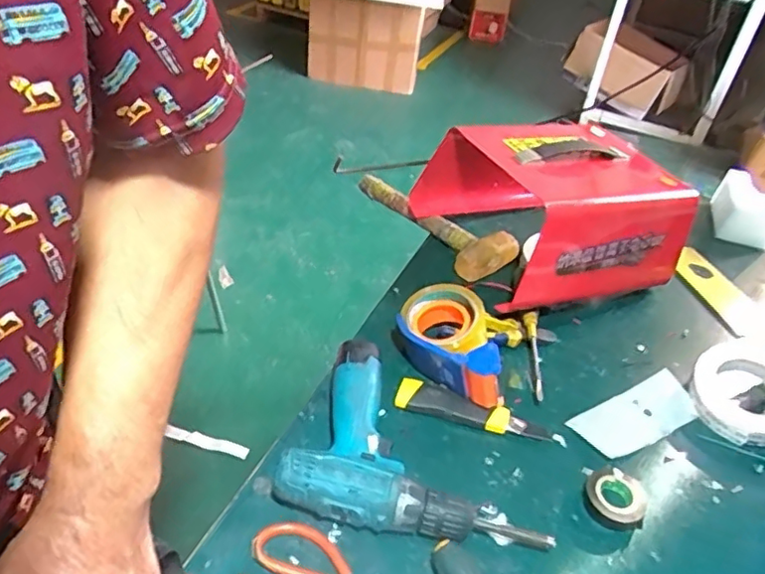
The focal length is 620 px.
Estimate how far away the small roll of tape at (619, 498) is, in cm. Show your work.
Edges: (584, 498), (647, 498)
Actual size across the line of sight ≈ 6.4 cm
Size in the image = 647 − 584 = 63 px
Distance from the camera = focal length × actual size ÷ size in the image = 620 × 6.4 ÷ 63 = 63.0 cm
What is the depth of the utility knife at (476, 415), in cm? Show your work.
Edges: (395, 393), (563, 439)
Actual size across the line of sight ≈ 19.4 cm
Size in the image = √((563 − 395)² + (439 − 393)²) = 174 px
Distance from the camera = focal length × actual size ÷ size in the image = 620 × 19.4 ÷ 174 = 69.1 cm
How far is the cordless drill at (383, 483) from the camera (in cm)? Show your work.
Edges: (329, 417), (554, 542)
Actual size across the line of sight ≈ 25.8 cm
Size in the image = √((554 − 329)² + (542 − 417)²) = 257 px
Distance from the camera = focal length × actual size ÷ size in the image = 620 × 25.8 ÷ 257 = 62.2 cm
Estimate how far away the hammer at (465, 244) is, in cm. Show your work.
Edges: (358, 185), (519, 252)
Actual size across the line of sight ≈ 27.0 cm
Size in the image = √((519 − 358)² + (252 − 185)²) = 174 px
Distance from the camera = focal length × actual size ÷ size in the image = 620 × 27.0 ÷ 174 = 96.2 cm
